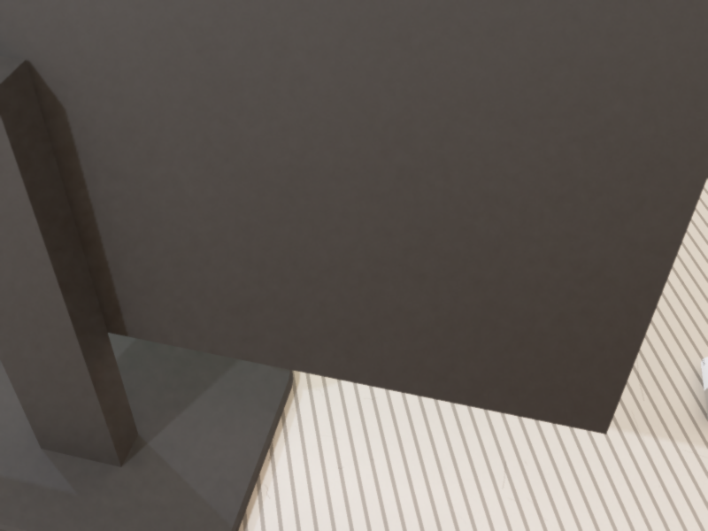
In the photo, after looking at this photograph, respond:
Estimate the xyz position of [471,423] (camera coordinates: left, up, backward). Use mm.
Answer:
(-78, -105, -548)

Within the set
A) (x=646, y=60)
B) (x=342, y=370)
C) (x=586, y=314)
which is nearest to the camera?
(x=646, y=60)

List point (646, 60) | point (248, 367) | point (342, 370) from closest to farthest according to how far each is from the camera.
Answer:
point (646, 60)
point (342, 370)
point (248, 367)

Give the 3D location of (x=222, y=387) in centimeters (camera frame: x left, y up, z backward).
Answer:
(8.9, -8.2, -55.4)

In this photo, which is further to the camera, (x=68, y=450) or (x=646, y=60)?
(x=68, y=450)

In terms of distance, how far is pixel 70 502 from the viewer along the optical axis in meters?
0.492

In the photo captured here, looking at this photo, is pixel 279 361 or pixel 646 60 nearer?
pixel 646 60

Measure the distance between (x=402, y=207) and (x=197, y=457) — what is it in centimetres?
25.2

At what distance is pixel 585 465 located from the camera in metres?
0.526

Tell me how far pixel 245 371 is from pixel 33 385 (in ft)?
0.477

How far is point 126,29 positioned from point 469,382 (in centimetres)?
23.1

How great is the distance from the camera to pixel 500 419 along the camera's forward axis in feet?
1.804

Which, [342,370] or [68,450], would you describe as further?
[68,450]

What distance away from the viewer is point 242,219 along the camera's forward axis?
37.3 cm

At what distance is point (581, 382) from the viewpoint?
0.393 metres

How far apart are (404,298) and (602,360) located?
9.5 cm

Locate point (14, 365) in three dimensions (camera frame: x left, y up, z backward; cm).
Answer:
(18.9, -5.6, -45.8)

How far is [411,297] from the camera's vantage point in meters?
0.382

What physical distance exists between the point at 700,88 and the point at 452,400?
0.684ft

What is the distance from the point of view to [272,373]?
0.564m

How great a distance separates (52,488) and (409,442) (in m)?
0.223

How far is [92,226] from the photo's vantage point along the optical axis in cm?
40.2

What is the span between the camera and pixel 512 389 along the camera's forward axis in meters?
0.409
